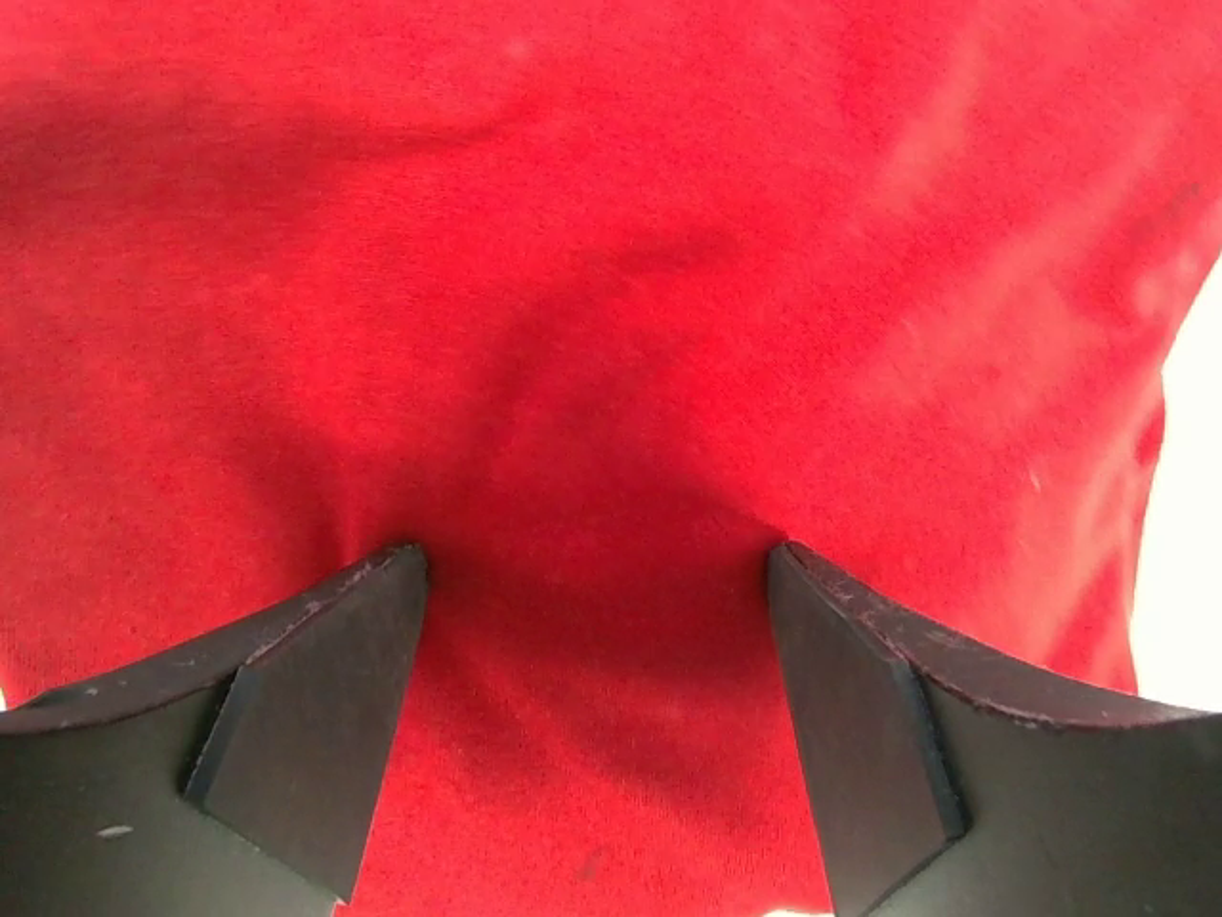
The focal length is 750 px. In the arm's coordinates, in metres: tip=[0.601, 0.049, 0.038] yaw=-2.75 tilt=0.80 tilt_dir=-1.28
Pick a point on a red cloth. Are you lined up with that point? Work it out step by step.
Red cloth: at (592, 297)
Where the gripper would land if lowered straight down: (587, 550)
Error right in the picture ≈ 0.001 m
Error up in the picture ≈ 0.048 m
Picture right, in the arm's axes = (cos(yaw), sin(yaw)) = (cos(-2.75), sin(-2.75)) = (-0.924, -0.382)
Picture up, in the arm's axes = (-sin(yaw), cos(yaw)) = (0.382, -0.924)
Move = error right * picture right + error up * picture up = 0.001 * (-0.924, -0.382) + 0.048 * (0.382, -0.924) = (0.017, -0.045) m
Goal = tip + move = (0.601, 0.049) + (0.017, -0.045) = (0.618, 0.004) m
Distance to move = sqrt(0.017^2 + (-0.045)^2) = 0.048 m
Lined up (within 0.02 m)? 0.048 >= 0.02, so no
